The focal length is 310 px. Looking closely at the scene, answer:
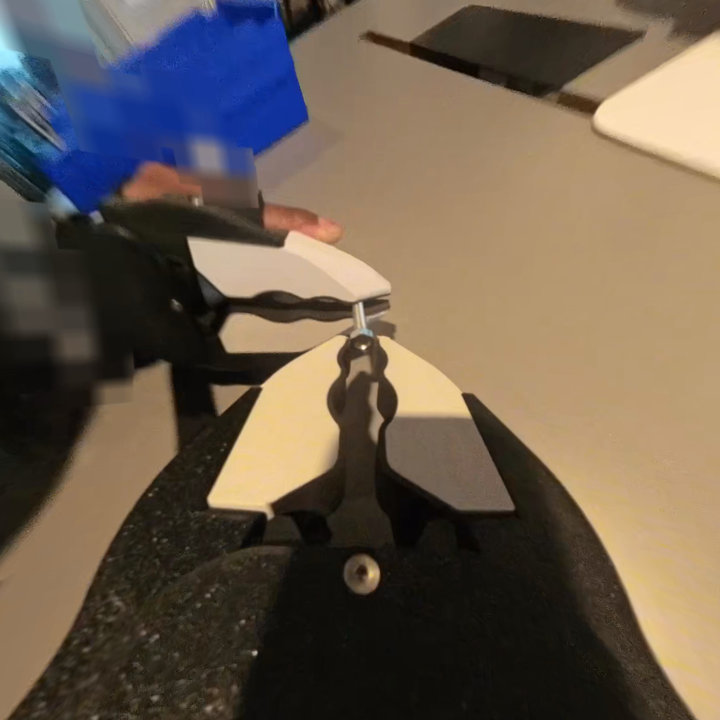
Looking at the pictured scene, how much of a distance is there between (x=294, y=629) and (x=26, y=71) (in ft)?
16.047

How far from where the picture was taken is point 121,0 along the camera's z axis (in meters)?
4.109

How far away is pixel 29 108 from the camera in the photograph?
2837 millimetres

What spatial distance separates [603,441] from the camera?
142 millimetres

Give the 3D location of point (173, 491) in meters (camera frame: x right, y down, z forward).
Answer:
(-0.039, 0.027, 0.064)

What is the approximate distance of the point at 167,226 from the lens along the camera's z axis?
12.5cm

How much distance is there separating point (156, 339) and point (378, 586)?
0.161 m

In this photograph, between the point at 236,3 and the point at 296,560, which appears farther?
the point at 236,3

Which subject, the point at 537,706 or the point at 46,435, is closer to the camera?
the point at 537,706

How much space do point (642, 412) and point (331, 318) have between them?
0.500 feet

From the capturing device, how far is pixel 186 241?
0.425 ft

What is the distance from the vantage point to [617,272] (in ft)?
0.582

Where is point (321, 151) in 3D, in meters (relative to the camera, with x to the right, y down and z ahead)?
(-0.044, -0.235, 0.344)

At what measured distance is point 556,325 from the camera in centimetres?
17.4

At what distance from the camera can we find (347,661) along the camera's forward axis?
4.0 cm

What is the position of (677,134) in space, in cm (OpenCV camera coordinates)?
(21.2, -15.1, 20.6)

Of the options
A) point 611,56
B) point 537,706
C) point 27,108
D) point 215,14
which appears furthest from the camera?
point 27,108

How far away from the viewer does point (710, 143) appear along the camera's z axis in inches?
7.67

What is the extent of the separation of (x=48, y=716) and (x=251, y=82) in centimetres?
45.4

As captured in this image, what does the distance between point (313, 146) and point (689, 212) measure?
0.343 metres

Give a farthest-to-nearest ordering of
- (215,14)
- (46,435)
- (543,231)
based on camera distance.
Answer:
1. (215,14)
2. (543,231)
3. (46,435)

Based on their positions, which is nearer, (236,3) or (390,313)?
(390,313)

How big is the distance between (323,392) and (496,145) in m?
0.286
